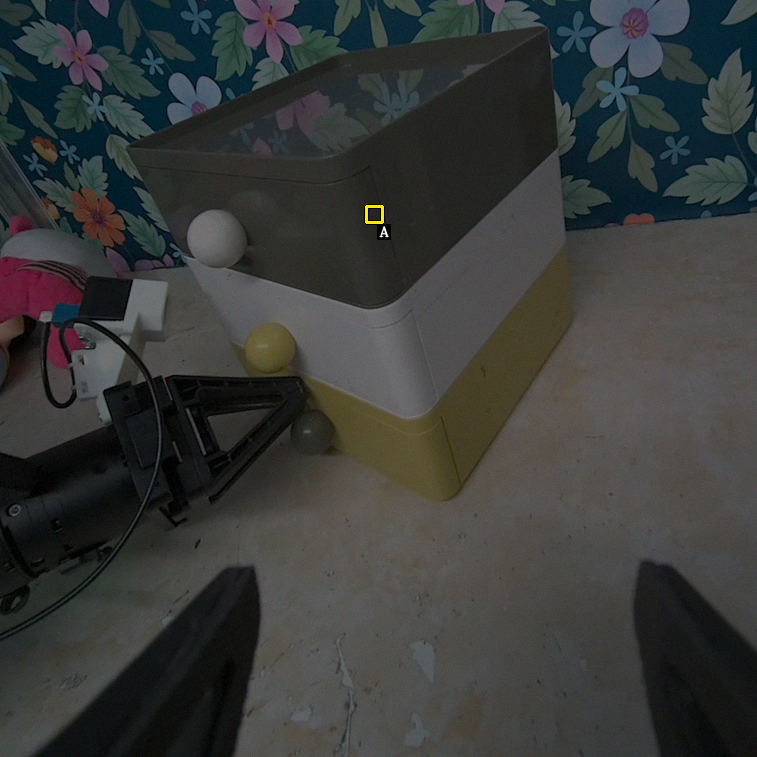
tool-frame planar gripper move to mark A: 2.7 cm to the left and 2.5 cm up.
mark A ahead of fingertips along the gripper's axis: 14.7 cm.
